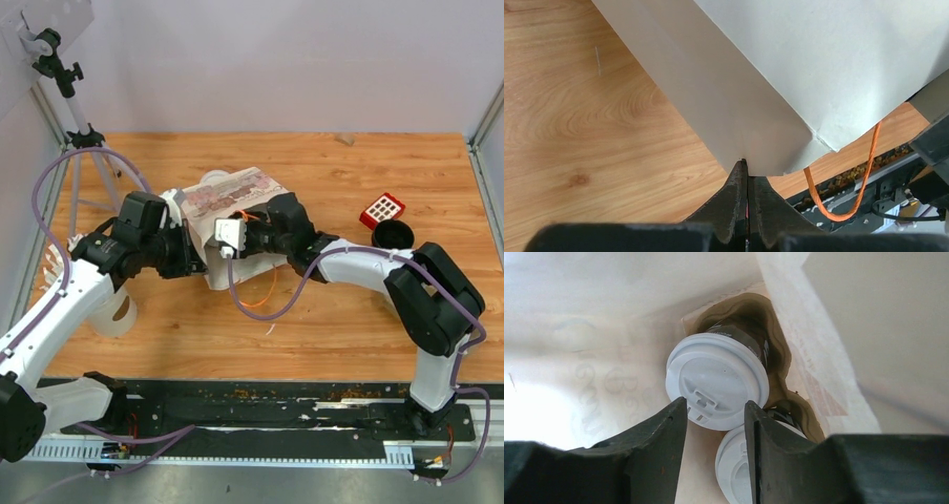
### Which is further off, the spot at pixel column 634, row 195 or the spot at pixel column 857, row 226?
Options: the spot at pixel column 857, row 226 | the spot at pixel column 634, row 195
the spot at pixel column 857, row 226

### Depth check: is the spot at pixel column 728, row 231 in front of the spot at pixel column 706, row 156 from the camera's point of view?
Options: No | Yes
Yes

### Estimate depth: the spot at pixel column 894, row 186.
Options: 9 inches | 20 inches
20 inches

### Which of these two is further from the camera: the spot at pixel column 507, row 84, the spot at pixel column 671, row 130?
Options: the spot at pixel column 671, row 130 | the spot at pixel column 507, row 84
the spot at pixel column 671, row 130

